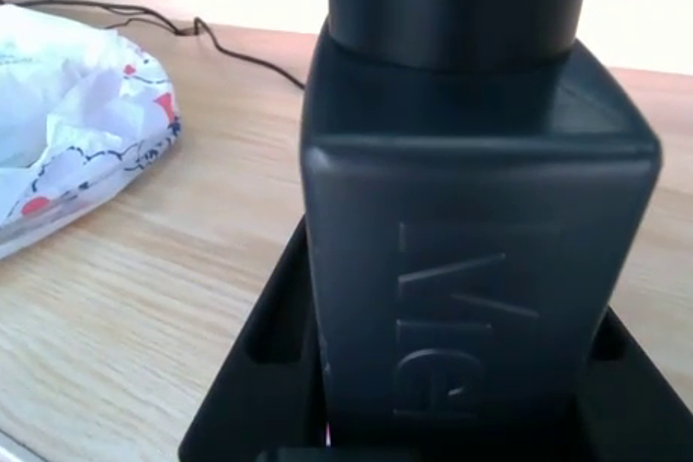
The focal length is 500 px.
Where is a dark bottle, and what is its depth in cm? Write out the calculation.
Location: (480, 147)
Edge pixels: (305, 203), (646, 203)
Span in the image = 646 - 305 = 341 px
Real span ≈ 3.6 cm
Distance = focal length · real span / span in the image = 500 · 3.6 / 341 = 5.3 cm
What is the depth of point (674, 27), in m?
0.452
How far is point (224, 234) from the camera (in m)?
0.283
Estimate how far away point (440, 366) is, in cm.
6.8
